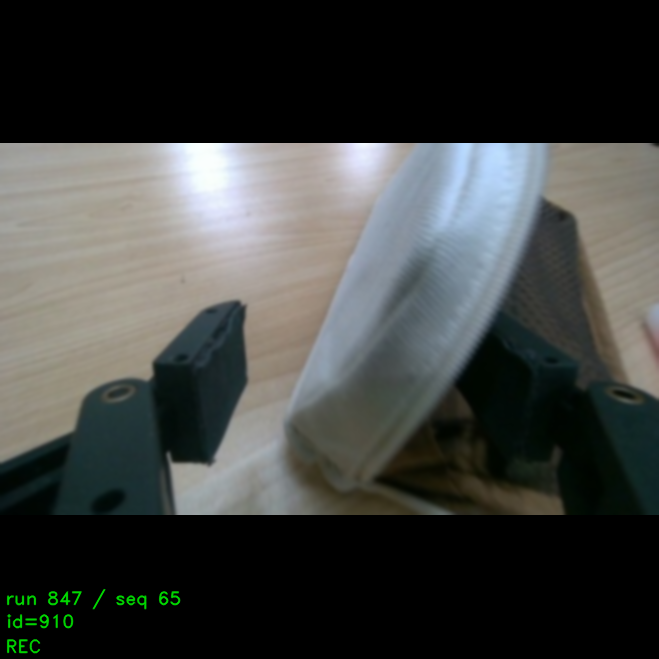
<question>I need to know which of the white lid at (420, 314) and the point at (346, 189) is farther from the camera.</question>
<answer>The point at (346, 189)</answer>
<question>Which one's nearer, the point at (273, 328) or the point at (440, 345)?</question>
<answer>The point at (440, 345)</answer>
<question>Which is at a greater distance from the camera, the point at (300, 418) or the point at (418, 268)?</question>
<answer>The point at (300, 418)</answer>
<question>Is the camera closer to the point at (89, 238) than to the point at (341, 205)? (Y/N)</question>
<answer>Y</answer>
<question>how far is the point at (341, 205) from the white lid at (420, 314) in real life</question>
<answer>8.3 inches</answer>
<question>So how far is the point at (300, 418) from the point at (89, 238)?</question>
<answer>7.5 inches</answer>
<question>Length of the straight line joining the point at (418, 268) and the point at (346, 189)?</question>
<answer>9.1 inches</answer>
